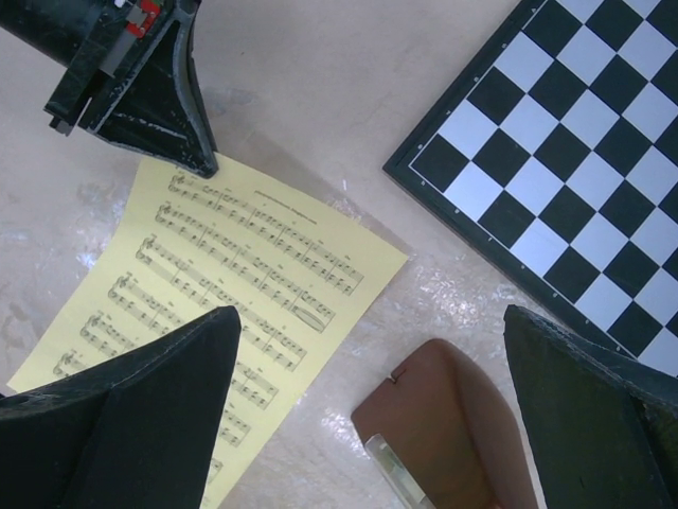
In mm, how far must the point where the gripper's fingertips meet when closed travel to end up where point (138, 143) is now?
229

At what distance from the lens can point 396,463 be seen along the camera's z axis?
279mm

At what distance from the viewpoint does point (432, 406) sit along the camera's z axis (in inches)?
11.53

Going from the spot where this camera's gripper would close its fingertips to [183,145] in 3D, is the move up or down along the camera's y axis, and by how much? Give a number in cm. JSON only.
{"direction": "up", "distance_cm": 9.9}

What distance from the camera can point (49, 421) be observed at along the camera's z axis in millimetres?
66

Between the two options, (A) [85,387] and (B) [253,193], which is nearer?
(A) [85,387]

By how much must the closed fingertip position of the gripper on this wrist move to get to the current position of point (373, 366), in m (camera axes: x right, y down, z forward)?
(0.021, 0.069, 0.249)

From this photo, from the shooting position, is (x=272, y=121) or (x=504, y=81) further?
(x=272, y=121)

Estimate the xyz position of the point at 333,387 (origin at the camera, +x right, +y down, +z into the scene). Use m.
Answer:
(-0.005, 0.115, 0.399)

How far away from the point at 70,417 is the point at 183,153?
26.8 cm

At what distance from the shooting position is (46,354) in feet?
1.355

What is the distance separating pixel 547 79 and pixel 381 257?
19.8 cm

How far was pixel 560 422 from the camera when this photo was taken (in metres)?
0.100

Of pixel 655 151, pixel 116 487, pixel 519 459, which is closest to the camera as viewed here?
pixel 116 487

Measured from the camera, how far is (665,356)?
36.2cm

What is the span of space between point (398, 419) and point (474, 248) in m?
0.151

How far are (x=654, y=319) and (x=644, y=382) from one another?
349 mm

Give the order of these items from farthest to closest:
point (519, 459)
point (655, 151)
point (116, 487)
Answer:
point (655, 151) > point (519, 459) > point (116, 487)

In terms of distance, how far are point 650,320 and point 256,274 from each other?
33.4 cm

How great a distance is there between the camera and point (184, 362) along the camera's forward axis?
10.9 cm

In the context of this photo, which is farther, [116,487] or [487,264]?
[487,264]

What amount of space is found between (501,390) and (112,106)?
1.178 ft

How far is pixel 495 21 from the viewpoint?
1.253 ft

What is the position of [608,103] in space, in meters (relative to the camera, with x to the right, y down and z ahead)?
(0.220, -0.123, 0.358)

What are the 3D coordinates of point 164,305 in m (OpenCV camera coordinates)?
(-0.149, 0.044, 0.406)

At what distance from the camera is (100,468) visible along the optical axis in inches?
3.02

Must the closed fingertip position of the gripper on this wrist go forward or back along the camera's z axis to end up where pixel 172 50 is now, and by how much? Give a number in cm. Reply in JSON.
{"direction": "forward", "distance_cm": 10.8}
